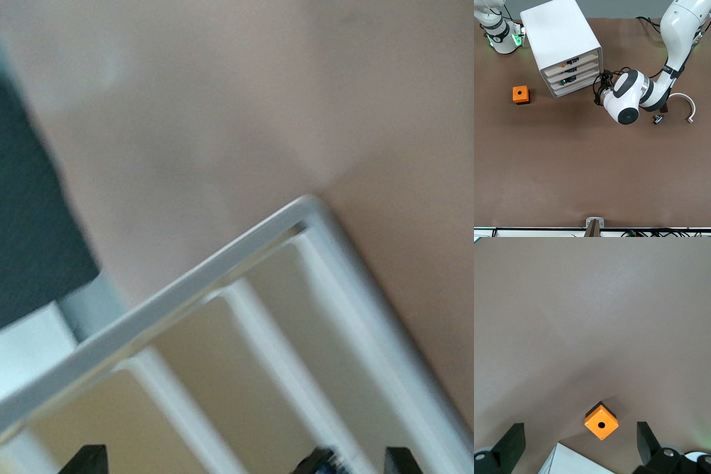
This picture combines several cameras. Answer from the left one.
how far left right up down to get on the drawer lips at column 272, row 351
Right 0.3 in, then up 0.8 in.
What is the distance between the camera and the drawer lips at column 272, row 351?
~10.9 in.
